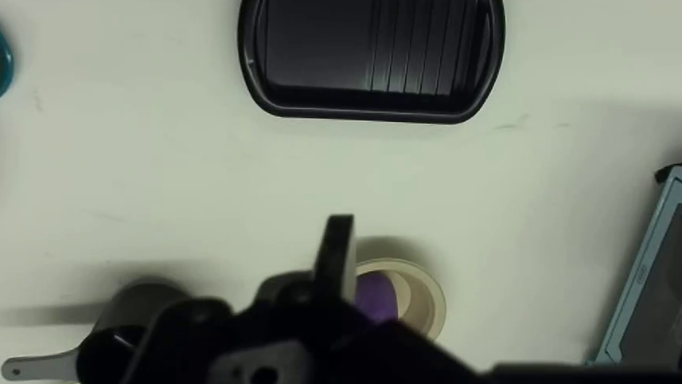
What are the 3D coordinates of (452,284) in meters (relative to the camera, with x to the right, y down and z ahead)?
(0.139, 0.115, 0.721)

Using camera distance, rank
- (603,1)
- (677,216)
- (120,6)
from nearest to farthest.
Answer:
(120,6) → (603,1) → (677,216)

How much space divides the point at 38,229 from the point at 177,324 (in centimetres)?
59.3

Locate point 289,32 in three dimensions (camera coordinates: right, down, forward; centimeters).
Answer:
(-4.9, -15.5, 56.5)

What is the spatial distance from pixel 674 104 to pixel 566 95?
136mm

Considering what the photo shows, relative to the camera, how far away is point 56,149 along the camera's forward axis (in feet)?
1.95

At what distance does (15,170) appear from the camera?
0.60 m

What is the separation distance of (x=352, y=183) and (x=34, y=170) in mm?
316

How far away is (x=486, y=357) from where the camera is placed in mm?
780

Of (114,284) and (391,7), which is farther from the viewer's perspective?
(114,284)

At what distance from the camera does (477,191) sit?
2.188 feet

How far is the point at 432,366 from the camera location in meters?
0.09

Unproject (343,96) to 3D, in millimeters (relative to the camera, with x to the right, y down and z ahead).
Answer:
(3, -98, 591)

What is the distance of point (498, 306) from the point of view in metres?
0.74

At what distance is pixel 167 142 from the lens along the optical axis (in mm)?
604

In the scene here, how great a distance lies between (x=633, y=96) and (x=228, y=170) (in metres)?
0.46

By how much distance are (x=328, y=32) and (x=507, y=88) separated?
7.96 inches

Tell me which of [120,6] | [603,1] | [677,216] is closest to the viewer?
[120,6]

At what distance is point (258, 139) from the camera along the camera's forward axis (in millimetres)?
613

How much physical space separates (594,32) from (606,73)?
0.05m

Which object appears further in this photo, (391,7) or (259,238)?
(259,238)

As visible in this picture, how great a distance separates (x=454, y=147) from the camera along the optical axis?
0.64 m

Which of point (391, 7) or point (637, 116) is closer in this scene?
point (391, 7)
